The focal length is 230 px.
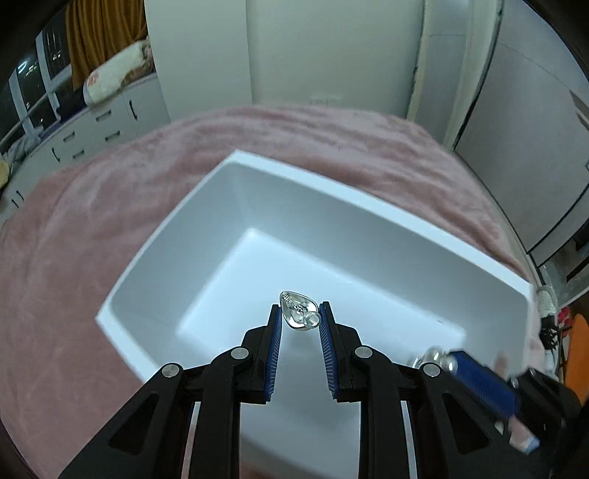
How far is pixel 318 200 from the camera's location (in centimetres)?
16.6

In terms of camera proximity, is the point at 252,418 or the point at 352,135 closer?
the point at 252,418

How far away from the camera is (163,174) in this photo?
0.966ft

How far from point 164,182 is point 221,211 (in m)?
0.167

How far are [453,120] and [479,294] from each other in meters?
1.461

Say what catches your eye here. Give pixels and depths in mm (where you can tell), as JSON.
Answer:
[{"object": "white rectangular box", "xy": [368, 206], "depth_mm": 147}, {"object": "clear teardrop-shaped jewel", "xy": [298, 311]}, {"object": "pink blanket", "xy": [74, 258]}]

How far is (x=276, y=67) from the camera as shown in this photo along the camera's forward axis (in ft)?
2.482

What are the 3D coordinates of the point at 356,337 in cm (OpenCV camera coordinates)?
(2.6, 3.6, 9.0)

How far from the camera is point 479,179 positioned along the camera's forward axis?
43.37 inches

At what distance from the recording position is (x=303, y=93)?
907mm

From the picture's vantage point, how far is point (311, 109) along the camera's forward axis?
0.393 meters

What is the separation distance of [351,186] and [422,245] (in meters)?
0.150

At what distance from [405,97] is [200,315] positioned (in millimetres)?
1393

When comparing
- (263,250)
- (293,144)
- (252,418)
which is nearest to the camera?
(252,418)

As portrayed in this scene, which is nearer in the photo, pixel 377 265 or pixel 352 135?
pixel 377 265

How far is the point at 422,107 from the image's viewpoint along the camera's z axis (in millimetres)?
1052

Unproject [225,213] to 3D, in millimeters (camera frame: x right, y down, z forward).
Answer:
(-69, -39, 210)

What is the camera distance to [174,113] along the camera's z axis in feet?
2.449
